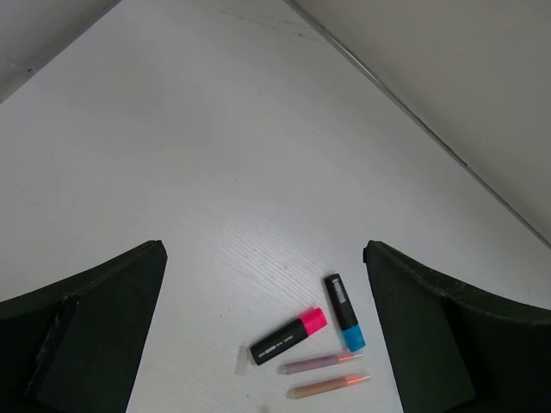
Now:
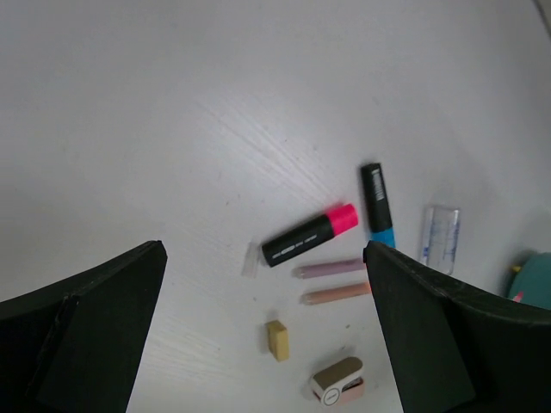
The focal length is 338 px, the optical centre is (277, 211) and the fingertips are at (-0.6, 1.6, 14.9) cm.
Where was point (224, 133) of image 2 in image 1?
[216, 264]
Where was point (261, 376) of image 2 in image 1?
out of view
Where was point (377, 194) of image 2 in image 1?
[340, 298]
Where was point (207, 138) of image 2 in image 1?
[204, 269]
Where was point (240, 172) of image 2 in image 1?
[229, 291]
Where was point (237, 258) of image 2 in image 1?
[231, 360]
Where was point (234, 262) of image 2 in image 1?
[229, 363]
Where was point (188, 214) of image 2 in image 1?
[190, 326]
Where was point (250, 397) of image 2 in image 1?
out of view
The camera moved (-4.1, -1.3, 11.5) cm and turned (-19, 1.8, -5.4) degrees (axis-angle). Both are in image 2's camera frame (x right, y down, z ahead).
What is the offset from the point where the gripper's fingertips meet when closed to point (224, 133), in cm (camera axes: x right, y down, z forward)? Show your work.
In image 1: (216, 264)
Lens distortion: small
Without the rotation = (216, 264) rotated by (19, -1.8, 5.4) degrees = (205, 144)
Shift in x = 205 − 224 = -19 px
Pixels from centre = 205 − 277 = -72 px
Depth = (focal length × move right − pixels from centre × move ahead) / shift = (338 × (-4.1) − (-72) × 11.5) / (-19) = (-1385.8 − (-828)) / (-19) = -557.8 / (-19) = 29.4 cm
Right of the camera = (x − centre x) × depth / focal length = (224 − 277) × 29.4 / 338 = -4.6 cm
Down from the camera = (y − centre y) × depth / focal length = (133 − 211) × 29.4 / 338 = -6.8 cm
Offset = (right, down, depth) − fingertips = (-4.6, -6.8, 29.4) − (-0.6, 1.6, 14.9) = (-4.0, -8.4, 14.5) cm
Between the fingers? no
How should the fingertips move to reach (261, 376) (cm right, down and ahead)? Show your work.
In image 1: out of view, so can't triangulate
Estimated depth ≈ 34.7 cm
Right of the camera ≈ -1.7 cm
Down from the camera ≈ 17.1 cm
Offset = (right, down, depth) − fingertips = (-1.7, 17.1, 34.7) − (-0.6, 1.6, 14.9) = (-1.1, 15.5, 19.8) cm
Between the fingers? no
